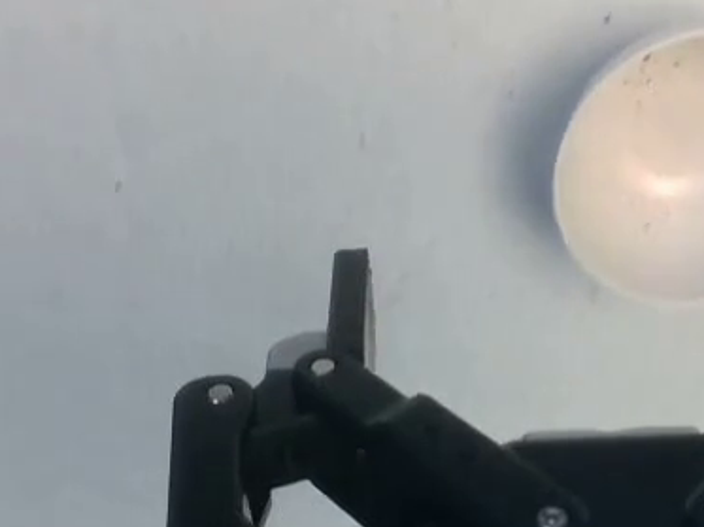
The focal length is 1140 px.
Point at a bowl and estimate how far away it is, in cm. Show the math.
Position in the image: (703, 159)
Endpoints: (703, 31), (703, 297)
Span in pixels = 297 - 31 = 266 px
Real span ≈ 10.7 cm
Distance from the camera = focal length · real span / span in pixels = 1140 · 10.7 / 266 = 45.9 cm
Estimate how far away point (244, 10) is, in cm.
48.0
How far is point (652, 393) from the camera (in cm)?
59.3
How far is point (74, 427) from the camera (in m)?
0.62
